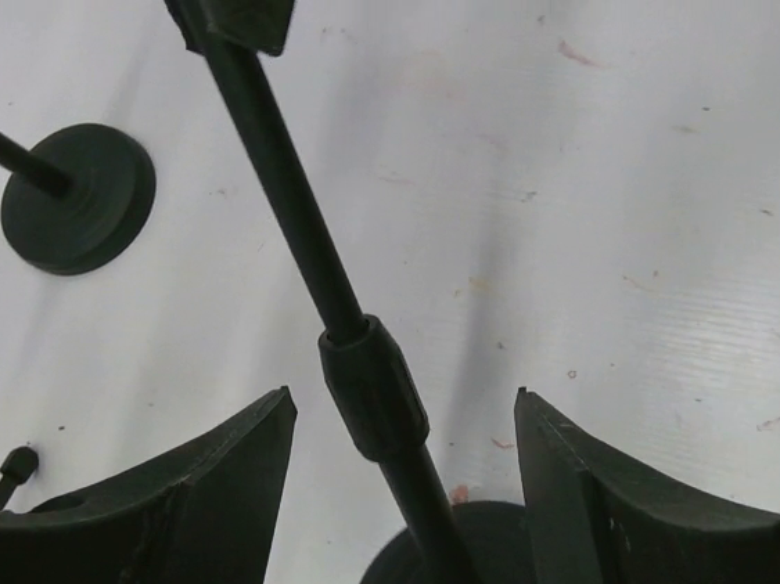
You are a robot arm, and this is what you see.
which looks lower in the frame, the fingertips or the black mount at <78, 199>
The fingertips.

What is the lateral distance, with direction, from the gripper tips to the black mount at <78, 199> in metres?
Left: 0.225 m.

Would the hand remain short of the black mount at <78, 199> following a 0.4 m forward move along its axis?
No.

